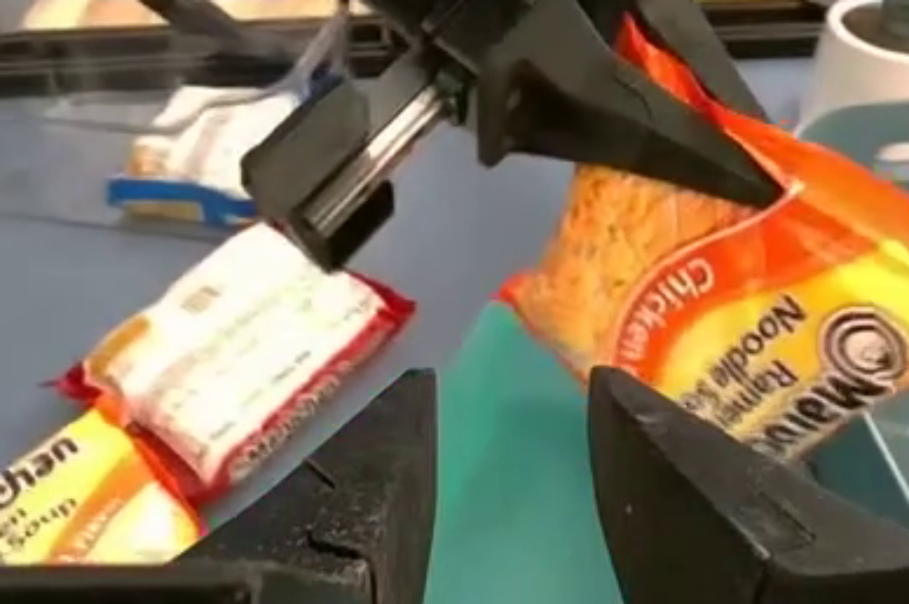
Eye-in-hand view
> How far am I from the held packet located at (778,307), measured at the fingertips?
A: 46 centimeters
B: 11 centimeters
C: 92 centimeters
D: 23 centimeters
B: 11 centimeters
